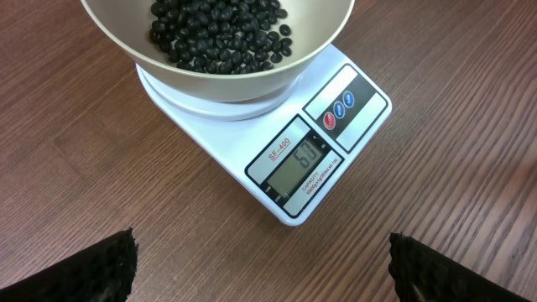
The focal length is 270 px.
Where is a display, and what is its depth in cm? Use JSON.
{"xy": [299, 164], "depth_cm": 22.1}
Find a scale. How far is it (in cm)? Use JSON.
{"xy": [286, 138], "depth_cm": 22.3}
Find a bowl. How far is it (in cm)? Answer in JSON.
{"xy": [317, 17], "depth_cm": 20.9}
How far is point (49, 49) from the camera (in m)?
0.24
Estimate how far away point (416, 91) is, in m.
0.28
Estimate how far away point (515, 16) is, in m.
0.33
